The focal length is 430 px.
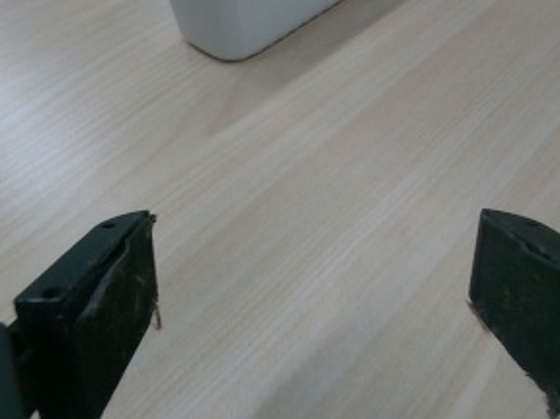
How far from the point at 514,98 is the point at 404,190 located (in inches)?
3.48

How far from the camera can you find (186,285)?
0.578ft

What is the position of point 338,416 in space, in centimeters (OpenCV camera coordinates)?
(1.9, 6.8, 14.0)

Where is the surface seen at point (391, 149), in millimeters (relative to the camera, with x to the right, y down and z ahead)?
(55, -30, 209)

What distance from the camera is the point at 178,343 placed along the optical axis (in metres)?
0.161

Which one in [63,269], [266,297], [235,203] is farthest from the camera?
[235,203]

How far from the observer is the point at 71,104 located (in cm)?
26.1

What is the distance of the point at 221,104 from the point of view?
245mm

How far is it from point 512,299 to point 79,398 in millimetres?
81

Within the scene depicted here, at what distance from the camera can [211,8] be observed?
0.240 metres

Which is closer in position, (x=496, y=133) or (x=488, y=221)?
(x=488, y=221)

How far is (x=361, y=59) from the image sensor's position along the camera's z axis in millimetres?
256

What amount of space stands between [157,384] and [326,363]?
0.062m

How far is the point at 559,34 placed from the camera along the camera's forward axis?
251 mm

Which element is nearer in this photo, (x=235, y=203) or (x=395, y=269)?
(x=395, y=269)

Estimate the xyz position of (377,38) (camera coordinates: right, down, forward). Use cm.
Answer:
(6.2, -11.0, 26.8)

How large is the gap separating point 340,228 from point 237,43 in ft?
0.461

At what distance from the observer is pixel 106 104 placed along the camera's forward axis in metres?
0.257

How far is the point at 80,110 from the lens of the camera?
0.842 ft

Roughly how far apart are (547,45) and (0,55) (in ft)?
1.202

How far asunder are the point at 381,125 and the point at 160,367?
0.154 m

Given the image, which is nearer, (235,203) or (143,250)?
(143,250)

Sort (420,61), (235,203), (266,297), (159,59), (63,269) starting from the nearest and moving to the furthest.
(63,269), (266,297), (235,203), (420,61), (159,59)
